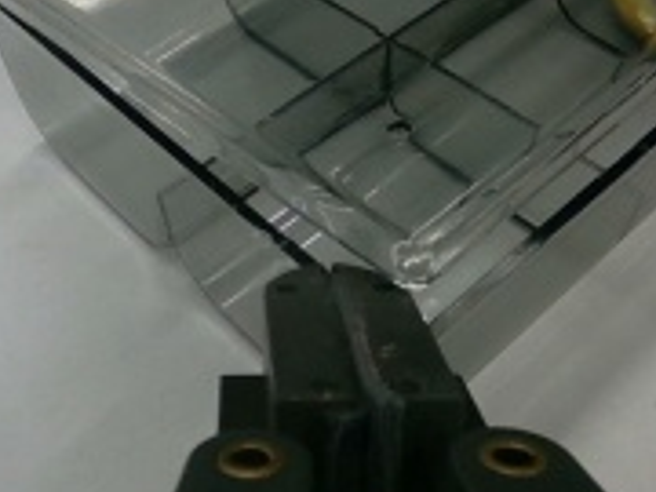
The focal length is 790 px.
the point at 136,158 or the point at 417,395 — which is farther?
the point at 136,158

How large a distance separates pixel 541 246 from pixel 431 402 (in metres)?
0.051

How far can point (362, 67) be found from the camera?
0.169 metres

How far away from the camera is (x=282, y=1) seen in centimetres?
19.5

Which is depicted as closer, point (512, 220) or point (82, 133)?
point (512, 220)

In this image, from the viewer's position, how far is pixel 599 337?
0.157m

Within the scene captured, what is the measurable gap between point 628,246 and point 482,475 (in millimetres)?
119

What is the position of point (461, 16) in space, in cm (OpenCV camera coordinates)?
(3.0, -5.3, 18.7)

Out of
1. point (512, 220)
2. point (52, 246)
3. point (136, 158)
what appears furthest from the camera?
point (52, 246)

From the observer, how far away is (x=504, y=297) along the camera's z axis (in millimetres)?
117

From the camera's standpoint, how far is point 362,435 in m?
0.071

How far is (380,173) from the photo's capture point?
18.0 cm

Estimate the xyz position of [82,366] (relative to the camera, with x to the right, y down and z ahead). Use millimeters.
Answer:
(-49, 24, 153)

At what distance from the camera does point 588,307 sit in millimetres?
161

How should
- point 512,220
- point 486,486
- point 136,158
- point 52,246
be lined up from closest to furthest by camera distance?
point 486,486
point 512,220
point 136,158
point 52,246

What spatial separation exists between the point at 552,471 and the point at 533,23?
0.164 m

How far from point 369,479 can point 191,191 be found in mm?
67

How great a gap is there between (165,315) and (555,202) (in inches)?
3.17

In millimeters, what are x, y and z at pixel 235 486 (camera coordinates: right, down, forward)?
(-7, 19, 62)

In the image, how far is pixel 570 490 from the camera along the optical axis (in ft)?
0.208

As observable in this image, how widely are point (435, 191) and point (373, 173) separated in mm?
14

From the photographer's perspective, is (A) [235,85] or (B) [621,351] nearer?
(B) [621,351]

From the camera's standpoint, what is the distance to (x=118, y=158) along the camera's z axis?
151mm
